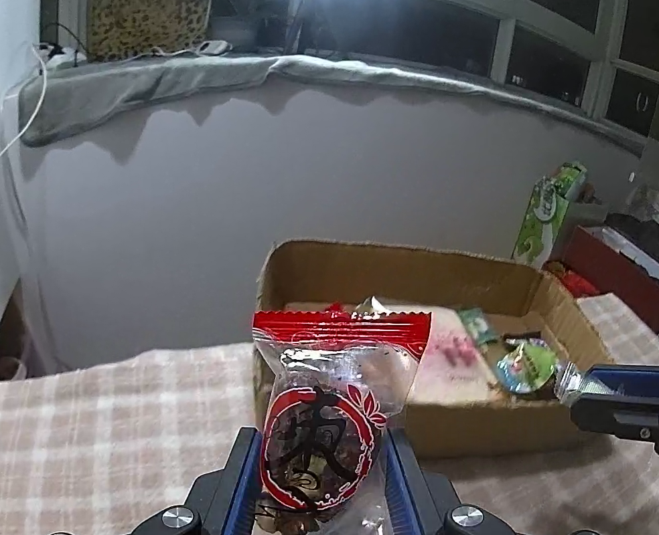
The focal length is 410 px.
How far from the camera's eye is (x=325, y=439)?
0.10 metres

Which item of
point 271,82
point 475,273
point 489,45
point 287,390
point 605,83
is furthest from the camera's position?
point 605,83

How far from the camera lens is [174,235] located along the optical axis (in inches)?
26.66

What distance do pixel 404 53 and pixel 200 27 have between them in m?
0.75

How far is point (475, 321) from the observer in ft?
1.16

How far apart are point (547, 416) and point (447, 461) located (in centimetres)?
7.3

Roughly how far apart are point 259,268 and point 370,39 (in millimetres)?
1047

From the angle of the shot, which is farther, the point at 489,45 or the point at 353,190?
the point at 489,45

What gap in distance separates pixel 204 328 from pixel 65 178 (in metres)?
0.40

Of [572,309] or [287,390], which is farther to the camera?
[572,309]

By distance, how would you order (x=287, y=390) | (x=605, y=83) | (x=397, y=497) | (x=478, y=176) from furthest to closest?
(x=605, y=83), (x=478, y=176), (x=287, y=390), (x=397, y=497)

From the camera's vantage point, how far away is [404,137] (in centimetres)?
73.6

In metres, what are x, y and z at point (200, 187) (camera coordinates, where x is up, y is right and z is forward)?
(0.137, -0.211, 0.654)

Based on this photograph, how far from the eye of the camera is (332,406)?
0.10 m

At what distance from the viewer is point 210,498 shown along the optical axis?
0.259 ft

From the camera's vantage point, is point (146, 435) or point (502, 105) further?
point (502, 105)

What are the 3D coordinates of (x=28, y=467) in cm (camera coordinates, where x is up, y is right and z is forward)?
(-12.1, -19.8, 19.1)

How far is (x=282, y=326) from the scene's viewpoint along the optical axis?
4.96 inches

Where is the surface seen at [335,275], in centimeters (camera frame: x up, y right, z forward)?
(-0.7, 0.5, 35.5)

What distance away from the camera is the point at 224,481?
0.09m

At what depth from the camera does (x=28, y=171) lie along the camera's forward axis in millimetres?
521

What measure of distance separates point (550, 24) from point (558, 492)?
199.5 centimetres

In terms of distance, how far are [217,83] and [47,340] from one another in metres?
0.57
